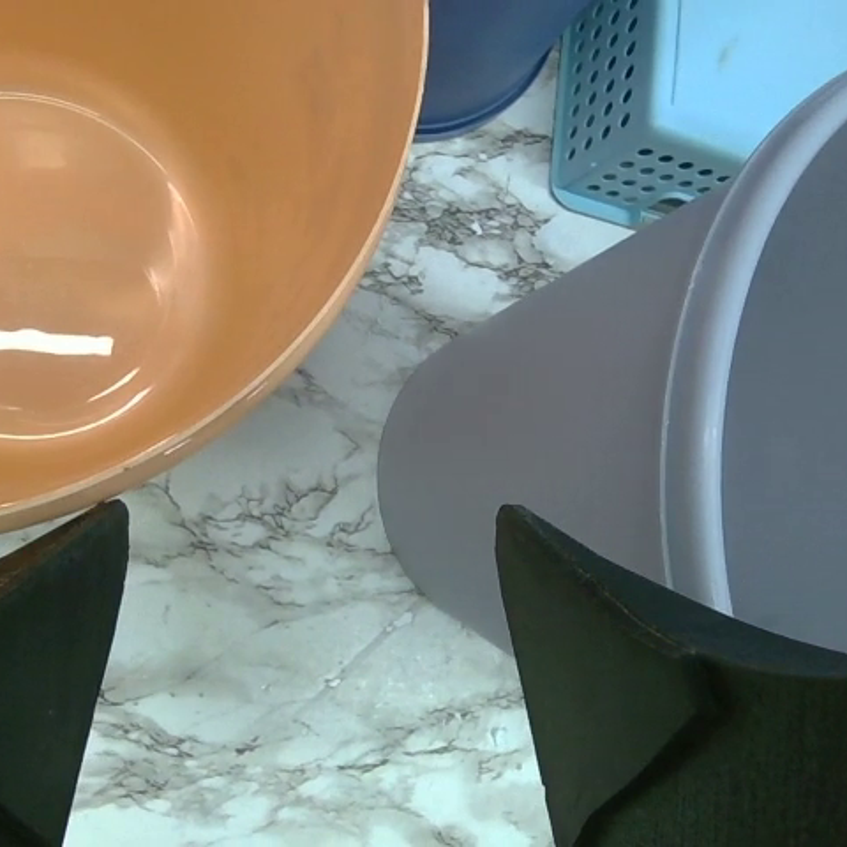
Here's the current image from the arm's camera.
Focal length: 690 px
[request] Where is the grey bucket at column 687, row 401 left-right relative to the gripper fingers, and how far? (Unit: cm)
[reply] My estimate is 8.1 centimeters to the right.
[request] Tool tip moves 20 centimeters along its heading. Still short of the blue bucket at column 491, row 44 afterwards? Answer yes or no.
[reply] yes
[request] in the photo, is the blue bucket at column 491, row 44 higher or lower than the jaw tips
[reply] The blue bucket at column 491, row 44 is higher in the photo.
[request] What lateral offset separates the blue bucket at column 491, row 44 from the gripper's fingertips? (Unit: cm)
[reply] Around 8.5 centimeters to the right.
